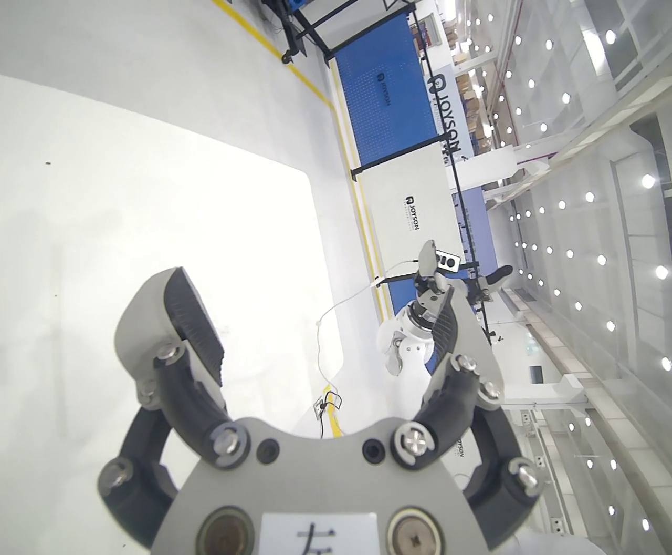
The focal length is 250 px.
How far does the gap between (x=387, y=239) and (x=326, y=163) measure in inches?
49.39

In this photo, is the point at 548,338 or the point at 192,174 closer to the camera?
the point at 192,174

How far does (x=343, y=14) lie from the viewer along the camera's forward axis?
2499 millimetres

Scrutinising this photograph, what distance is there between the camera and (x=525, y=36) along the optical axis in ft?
14.550

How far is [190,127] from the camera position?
1.235 m

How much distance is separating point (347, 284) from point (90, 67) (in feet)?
7.657

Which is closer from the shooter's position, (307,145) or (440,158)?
(307,145)

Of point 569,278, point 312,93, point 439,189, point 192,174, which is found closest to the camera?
point 192,174

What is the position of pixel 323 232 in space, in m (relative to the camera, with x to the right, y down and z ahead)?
(-0.030, -0.427, 2.343)

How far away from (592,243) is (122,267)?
659.6cm

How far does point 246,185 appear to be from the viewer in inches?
19.77

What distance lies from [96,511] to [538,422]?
23.684 ft

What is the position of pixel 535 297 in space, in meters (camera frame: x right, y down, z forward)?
(5.432, 0.489, 6.283)

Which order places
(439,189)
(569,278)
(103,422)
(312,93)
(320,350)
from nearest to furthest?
(103,422), (320,350), (312,93), (439,189), (569,278)

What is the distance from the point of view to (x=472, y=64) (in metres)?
5.315

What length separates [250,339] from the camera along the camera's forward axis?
46.2 cm

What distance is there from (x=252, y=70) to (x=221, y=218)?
76.73 inches

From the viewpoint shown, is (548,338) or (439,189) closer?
(439,189)

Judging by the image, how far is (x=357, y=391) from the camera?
8.388 ft

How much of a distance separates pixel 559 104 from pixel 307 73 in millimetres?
4969

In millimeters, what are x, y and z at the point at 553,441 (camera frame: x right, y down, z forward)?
(4609, 3310, 4693)

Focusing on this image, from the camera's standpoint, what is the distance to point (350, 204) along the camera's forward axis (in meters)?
3.103

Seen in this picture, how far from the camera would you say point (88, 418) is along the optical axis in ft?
0.798
